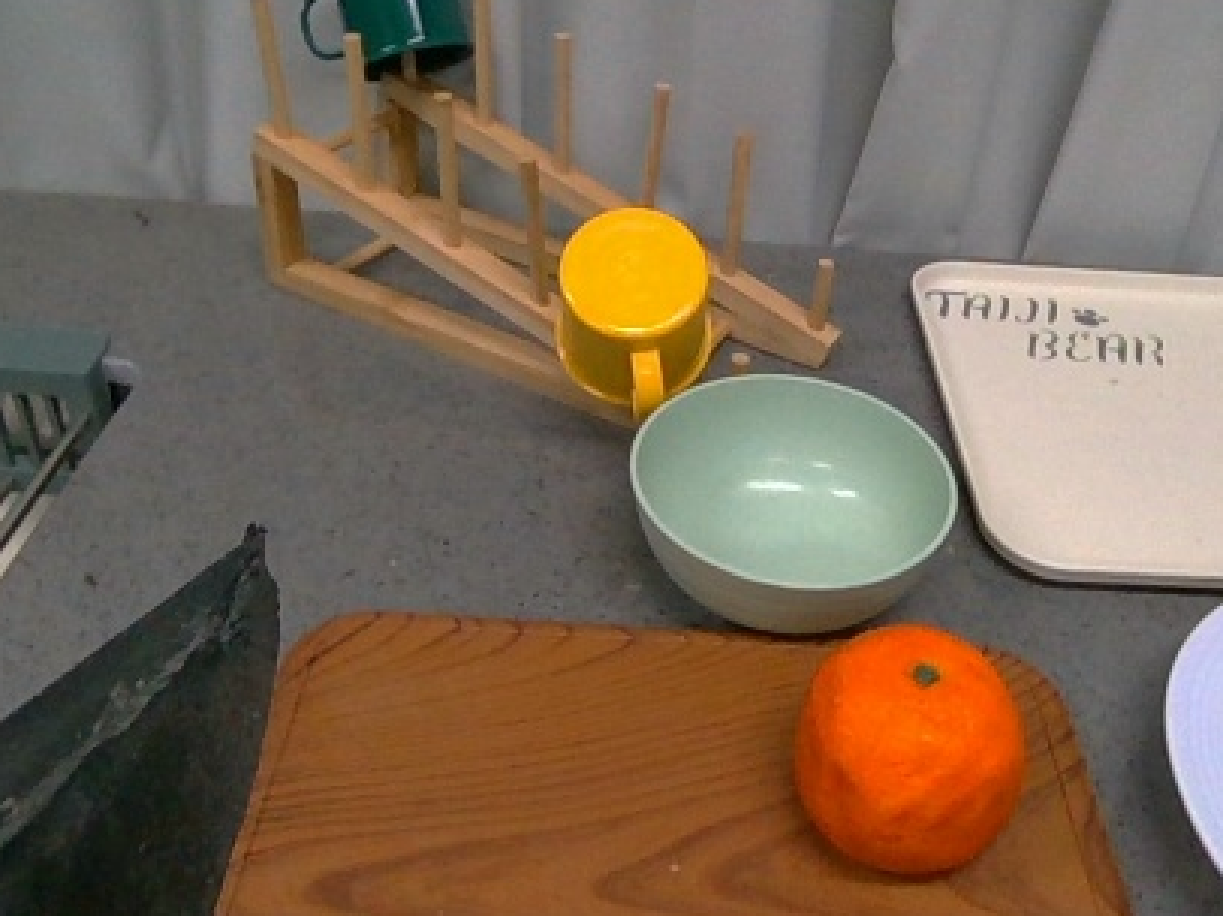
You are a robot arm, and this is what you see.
true width of the orange located at (911, 751): 0.074 meters
lens-to-orange located at (911, 751) distance: 0.367 meters
3D dist the wooden board located at (540, 836) to the orange located at (911, 751): 0.131 meters
the wooden board located at (540, 836) observed depth: 0.408 meters
